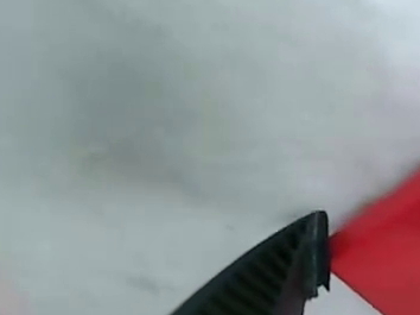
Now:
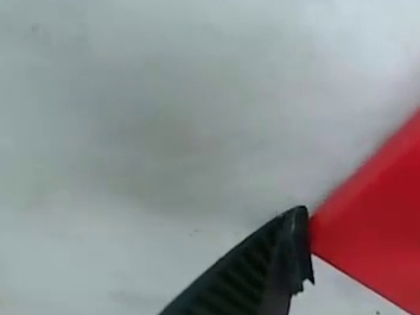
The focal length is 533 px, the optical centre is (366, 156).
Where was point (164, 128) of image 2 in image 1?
[220, 121]
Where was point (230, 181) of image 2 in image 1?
[272, 181]
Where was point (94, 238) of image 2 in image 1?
[123, 216]
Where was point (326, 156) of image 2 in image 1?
[369, 172]
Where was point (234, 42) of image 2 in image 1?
[308, 51]
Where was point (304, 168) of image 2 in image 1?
[345, 179]
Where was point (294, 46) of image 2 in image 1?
[363, 65]
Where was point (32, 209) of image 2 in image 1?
[68, 179]
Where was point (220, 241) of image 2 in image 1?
[246, 238]
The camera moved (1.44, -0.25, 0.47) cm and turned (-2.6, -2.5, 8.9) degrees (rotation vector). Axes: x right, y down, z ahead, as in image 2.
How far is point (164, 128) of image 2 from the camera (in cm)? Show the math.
In image 1: (220, 121)
Lens distortion: small
Without the rotation = (220, 121) rotated by (2.6, 2.5, -8.9) degrees = (239, 118)
Shift in x = 239 - 164 = 75 px
Pixels from centre = 239 - 366 = -127 px
Depth = (focal length × move right - pixels from centre × move ahead) / shift = (533 × 1.44 - (-127) × 0.47) / 75 = (767.52 - (-59.69)) / 75 = 827.21 / 75 = 11.0 cm
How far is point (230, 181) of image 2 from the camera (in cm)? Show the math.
In image 1: (272, 181)
Lens distortion: small
Without the rotation = (272, 181) rotated by (2.6, 2.5, -8.9) degrees = (299, 169)
Shift in x = 299 - 230 = 69 px
Pixels from centre = 299 - 366 = -67 px
Depth = (focal length × move right - pixels from centre × move ahead) / shift = (533 × 1.44 - (-67) × 0.47) / 69 = (767.52 - (-31.49)) / 69 = 799.01 / 69 = 11.6 cm
